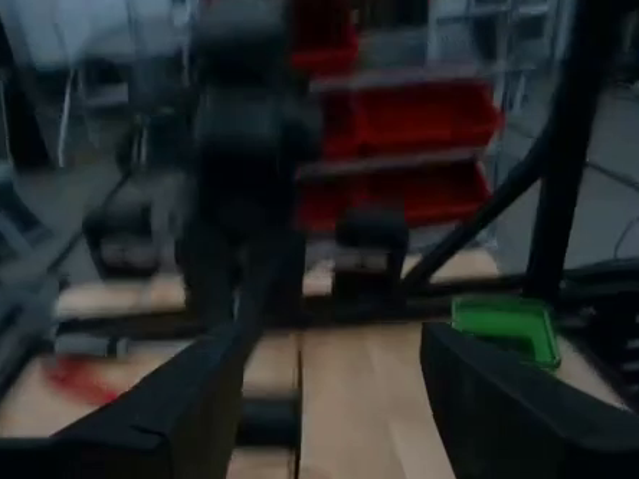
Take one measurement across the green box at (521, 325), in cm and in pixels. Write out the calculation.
Actual size ≈ 12.6 cm
Endpoints: (457, 296), (558, 342)
Size in pixels = √((558 − 457)² + (342 − 296)²) = 111 px
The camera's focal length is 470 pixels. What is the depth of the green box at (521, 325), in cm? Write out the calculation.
Distance from the camera = focal length × actual size / size in pixels = 470 × 12.6 / 111 = 53.4 cm
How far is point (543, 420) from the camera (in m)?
0.063
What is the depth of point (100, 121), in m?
4.823
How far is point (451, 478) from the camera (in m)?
0.434
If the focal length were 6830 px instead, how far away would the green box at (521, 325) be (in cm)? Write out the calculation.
Distance from the camera = focal length × actual size / size in pixels = 6830 × 12.6 / 111 = 775.3 cm
